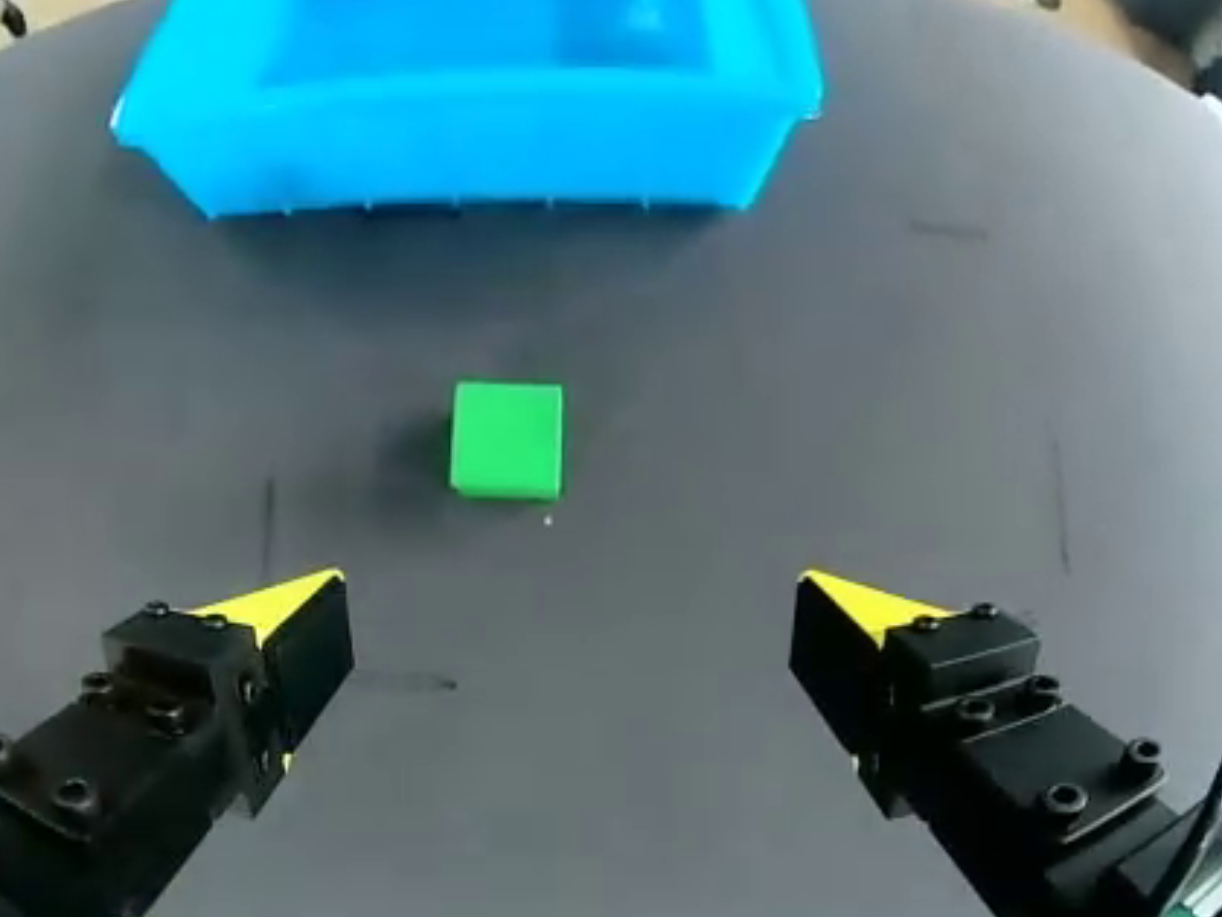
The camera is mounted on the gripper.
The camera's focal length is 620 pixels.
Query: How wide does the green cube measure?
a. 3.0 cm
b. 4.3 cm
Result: a.
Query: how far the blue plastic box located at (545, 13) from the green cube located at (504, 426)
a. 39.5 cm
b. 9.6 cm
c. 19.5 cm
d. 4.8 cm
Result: c.
